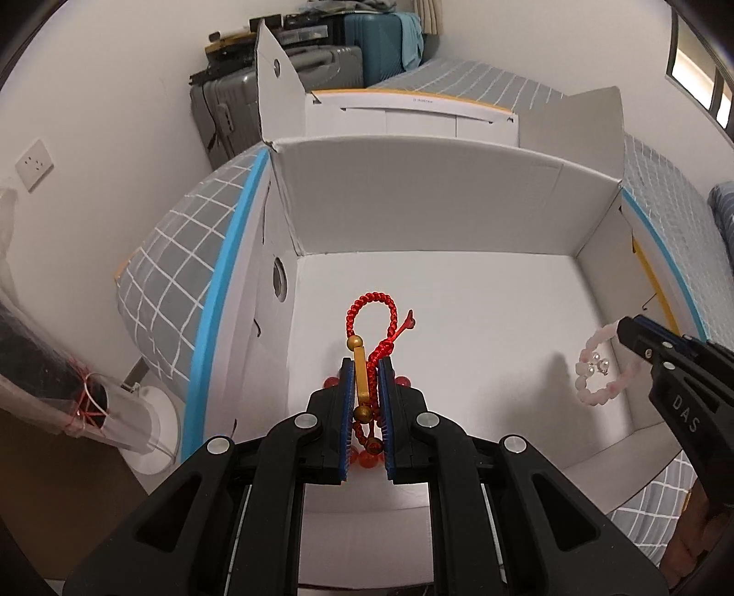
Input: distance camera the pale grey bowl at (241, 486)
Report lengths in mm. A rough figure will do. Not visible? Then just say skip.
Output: skip
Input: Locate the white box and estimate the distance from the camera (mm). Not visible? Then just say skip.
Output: (436, 216), 235 mm
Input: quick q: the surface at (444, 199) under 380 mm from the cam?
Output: yep
